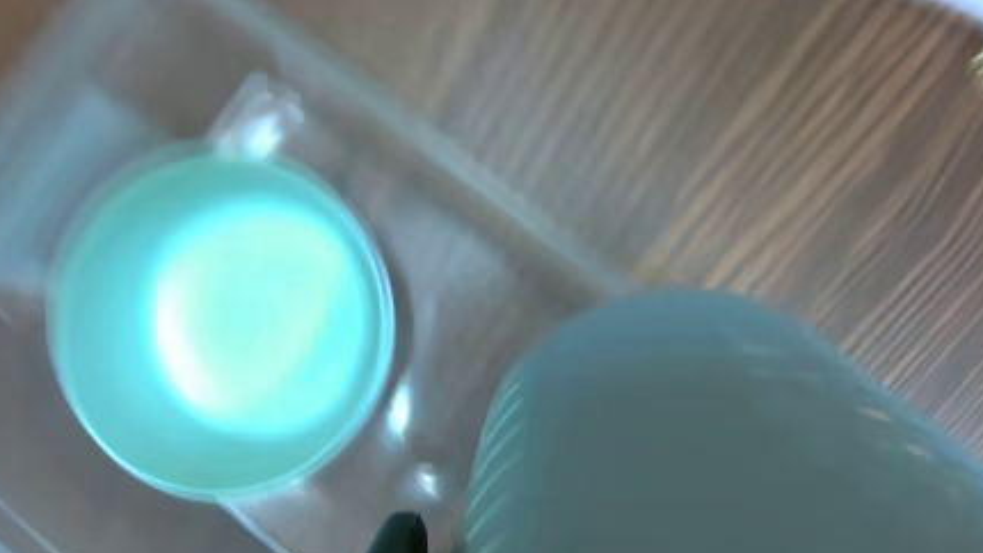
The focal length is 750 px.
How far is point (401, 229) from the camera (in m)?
0.315
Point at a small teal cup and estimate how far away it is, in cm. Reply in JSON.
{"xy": [225, 318], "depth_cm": 30.5}
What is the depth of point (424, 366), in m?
0.314
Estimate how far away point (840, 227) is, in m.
0.295
